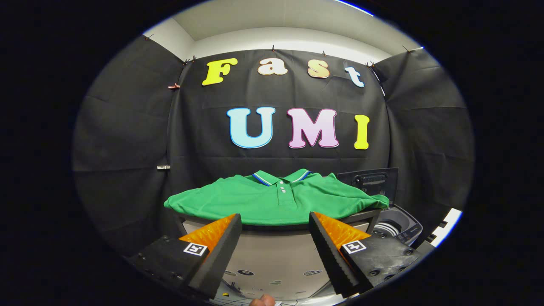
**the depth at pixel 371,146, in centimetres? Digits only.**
93.4

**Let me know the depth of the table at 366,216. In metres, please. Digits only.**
0.188

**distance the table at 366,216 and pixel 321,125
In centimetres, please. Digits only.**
85.0

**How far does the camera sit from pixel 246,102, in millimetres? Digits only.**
882

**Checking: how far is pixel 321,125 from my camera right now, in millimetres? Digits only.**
923

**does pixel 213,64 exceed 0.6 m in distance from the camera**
yes

